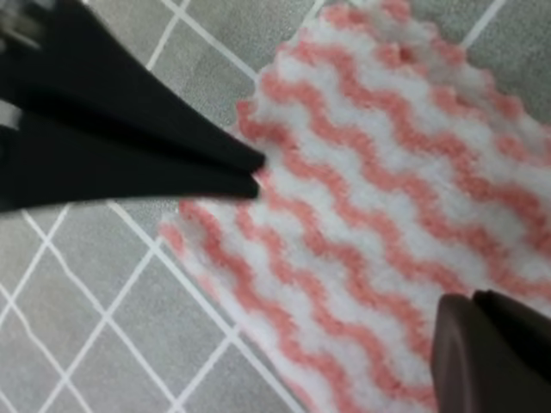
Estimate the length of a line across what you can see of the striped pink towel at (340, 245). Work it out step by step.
Physical span ≈ 10.9 cm
Edge pixels: (246, 330), (508, 97)
Apparent span = √((508 − 246)² + (330 − 97)²) = 351 px
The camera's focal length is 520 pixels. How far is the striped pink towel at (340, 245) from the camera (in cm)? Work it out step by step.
Distance from the camera = focal length × physical span ÷ apparent span = 520 × 10.9 ÷ 351 = 16.1 cm
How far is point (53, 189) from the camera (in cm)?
12.3
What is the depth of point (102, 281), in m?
0.22
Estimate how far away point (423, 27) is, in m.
0.16
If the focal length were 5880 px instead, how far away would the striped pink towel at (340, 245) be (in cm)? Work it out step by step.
Distance from the camera = focal length × physical span ÷ apparent span = 5880 × 10.9 ÷ 351 = 182.6 cm
